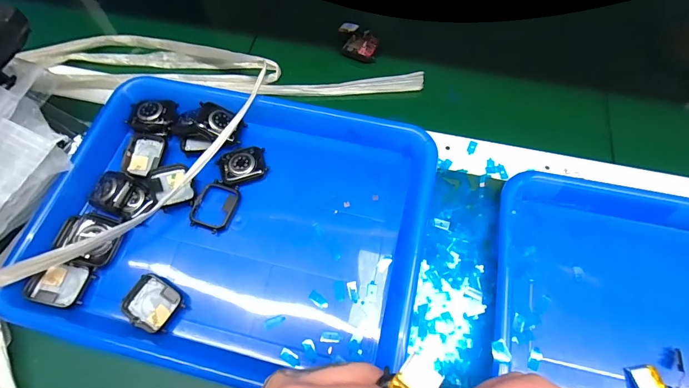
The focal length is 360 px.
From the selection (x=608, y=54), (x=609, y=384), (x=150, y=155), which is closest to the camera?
(x=609, y=384)

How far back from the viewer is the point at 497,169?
354 mm

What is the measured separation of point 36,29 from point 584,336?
3.691 ft

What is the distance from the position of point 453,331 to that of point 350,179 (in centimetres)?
16.0

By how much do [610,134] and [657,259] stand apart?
1.013 metres

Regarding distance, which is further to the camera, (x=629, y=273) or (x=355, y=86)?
(x=355, y=86)

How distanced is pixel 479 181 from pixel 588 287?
12.9cm

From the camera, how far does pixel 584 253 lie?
1.050 ft

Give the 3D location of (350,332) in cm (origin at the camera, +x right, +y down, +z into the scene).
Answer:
(0.5, 11.4, 29.3)

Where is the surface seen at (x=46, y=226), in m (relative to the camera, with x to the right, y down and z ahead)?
(-0.262, 0.029, 0.316)

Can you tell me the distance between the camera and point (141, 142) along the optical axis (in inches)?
13.98

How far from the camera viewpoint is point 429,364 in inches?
11.12

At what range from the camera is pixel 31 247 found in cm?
30.8

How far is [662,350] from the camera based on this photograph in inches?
11.29

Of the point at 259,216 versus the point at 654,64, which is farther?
the point at 654,64

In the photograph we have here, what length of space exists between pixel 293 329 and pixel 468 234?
17.6 centimetres

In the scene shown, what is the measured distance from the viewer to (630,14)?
1.001 metres

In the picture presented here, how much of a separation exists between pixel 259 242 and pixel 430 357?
17.4cm

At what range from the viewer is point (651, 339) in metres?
0.294

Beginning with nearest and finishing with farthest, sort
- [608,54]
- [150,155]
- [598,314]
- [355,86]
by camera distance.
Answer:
1. [598,314]
2. [150,155]
3. [355,86]
4. [608,54]

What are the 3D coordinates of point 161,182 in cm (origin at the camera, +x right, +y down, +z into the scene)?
(-17.2, -1.1, 33.7)

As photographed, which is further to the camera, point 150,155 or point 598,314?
point 150,155

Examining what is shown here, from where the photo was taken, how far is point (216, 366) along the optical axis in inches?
11.52
